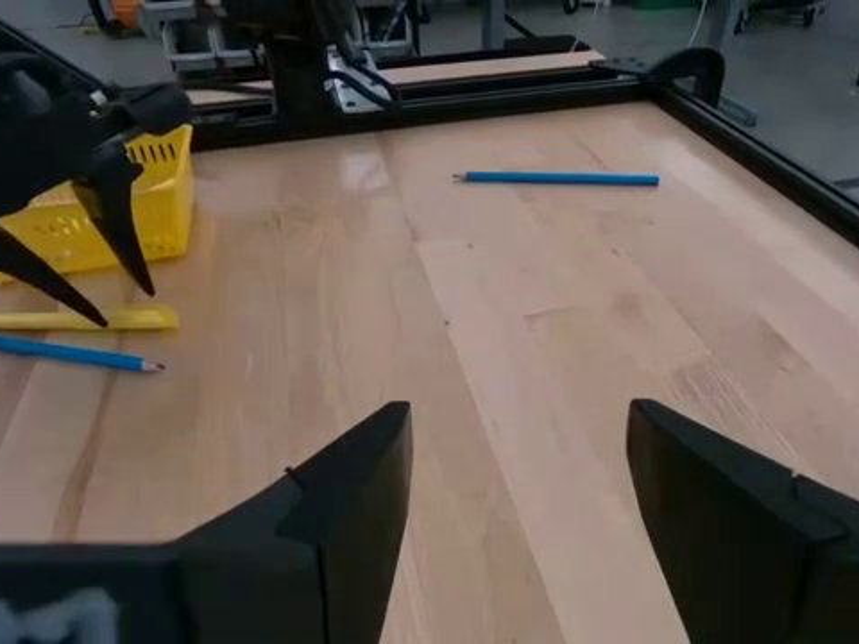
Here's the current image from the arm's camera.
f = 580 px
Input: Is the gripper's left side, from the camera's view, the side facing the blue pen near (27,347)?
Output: yes
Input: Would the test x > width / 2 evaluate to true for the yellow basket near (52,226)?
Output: no
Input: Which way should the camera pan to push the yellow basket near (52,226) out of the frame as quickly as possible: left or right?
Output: right
